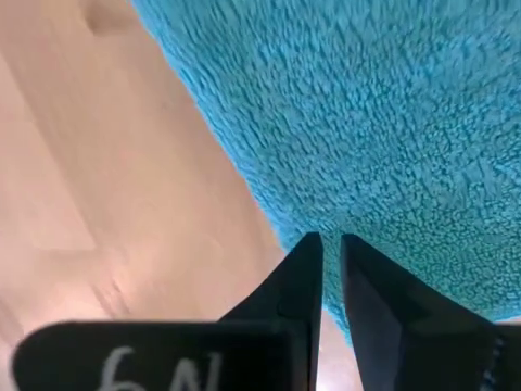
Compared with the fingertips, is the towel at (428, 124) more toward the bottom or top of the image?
top
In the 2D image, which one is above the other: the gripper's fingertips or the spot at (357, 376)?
the gripper's fingertips
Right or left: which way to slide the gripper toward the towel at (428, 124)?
right
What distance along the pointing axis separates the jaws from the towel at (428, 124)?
2.0 centimetres
